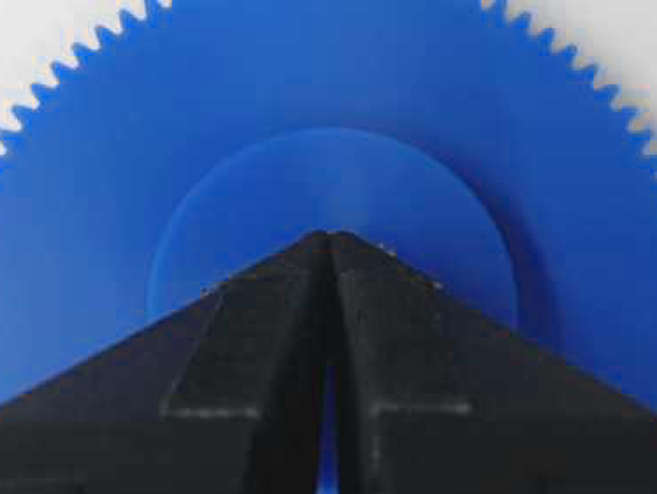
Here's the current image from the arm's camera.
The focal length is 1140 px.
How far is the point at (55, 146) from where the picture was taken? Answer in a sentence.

I'd say 7.0 in.

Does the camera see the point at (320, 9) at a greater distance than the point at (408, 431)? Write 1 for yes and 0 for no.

1

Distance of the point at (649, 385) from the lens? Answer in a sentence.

The camera is 6.9 in from the point at (649, 385).

